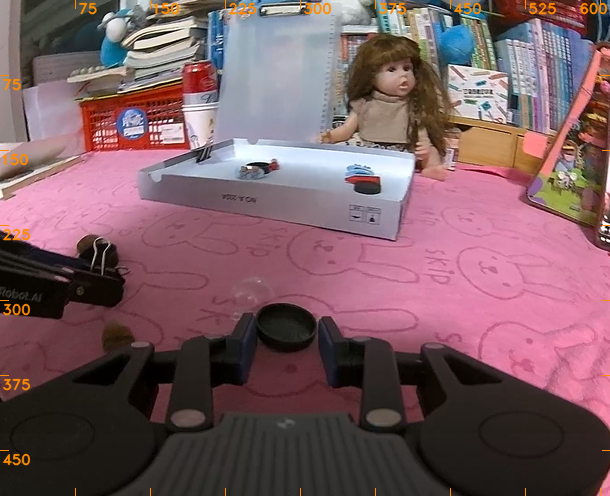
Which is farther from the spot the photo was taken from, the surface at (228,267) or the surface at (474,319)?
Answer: surface at (228,267)
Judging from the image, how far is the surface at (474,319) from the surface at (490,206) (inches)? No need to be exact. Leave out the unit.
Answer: 10
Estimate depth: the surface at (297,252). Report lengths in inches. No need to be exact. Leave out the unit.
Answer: 10
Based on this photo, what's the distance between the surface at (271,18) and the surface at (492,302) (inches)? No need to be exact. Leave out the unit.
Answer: 24
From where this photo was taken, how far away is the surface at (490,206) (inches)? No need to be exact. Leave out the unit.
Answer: 15
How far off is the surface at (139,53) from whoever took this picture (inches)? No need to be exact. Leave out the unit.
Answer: 23
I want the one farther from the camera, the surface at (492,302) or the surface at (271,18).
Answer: surface at (271,18)
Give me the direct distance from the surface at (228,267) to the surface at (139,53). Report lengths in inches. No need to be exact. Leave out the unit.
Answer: 25
